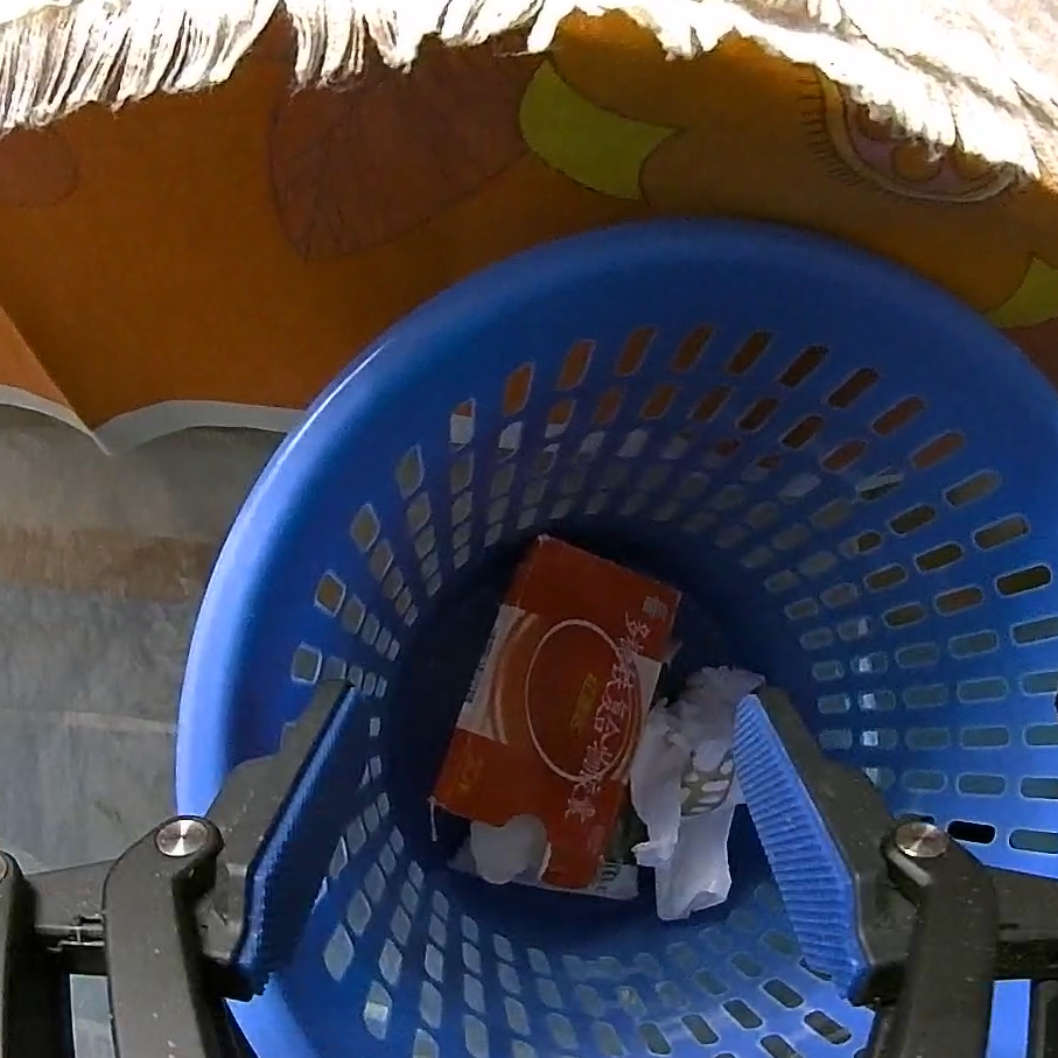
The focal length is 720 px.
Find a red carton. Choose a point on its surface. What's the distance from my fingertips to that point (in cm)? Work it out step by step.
Where the fingertips would meet: pixel (543, 706), depth ≈ 13.1 cm
Red carton: pixel (568, 698), depth ≈ 31.5 cm
Forward = object depth - fingertip depth = 31.5 - 13.1 = 18.4 cm
Right of the fingertips ≈ 1.1 cm
Down from the fingertips ≈ 4.5 cm
Total distance = sqrt(forward^2 + right^2 + down^2) = sqrt(18.4^2 + 1.1^2 + 4.5^2) = 19.0 cm
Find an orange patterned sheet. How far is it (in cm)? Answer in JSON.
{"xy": [135, 268], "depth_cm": 15.2}
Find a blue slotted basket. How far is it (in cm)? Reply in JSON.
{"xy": [988, 429], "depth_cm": 18.0}
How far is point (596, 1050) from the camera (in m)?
0.189
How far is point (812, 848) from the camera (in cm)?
7.9
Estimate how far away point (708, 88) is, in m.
0.109
